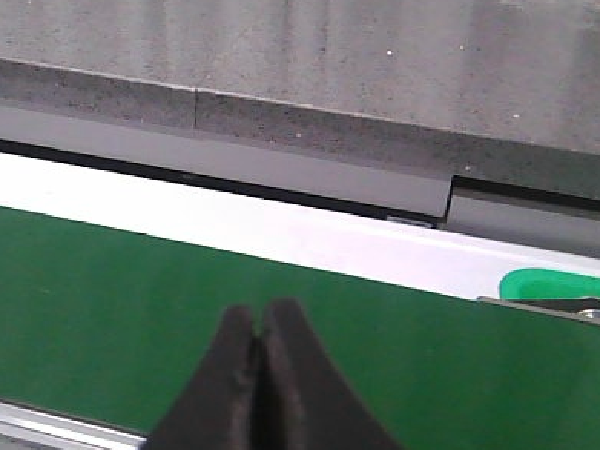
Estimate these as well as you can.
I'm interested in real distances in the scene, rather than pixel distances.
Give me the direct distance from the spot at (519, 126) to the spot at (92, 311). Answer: 0.382 meters
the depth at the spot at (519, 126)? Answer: 0.623 meters
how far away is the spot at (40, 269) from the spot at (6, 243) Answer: 0.036 meters
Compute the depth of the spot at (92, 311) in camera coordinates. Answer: 0.409 meters
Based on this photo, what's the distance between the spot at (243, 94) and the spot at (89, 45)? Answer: 0.169 meters
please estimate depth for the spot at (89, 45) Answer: 0.680 meters
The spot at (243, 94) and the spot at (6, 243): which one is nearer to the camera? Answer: The spot at (6, 243)
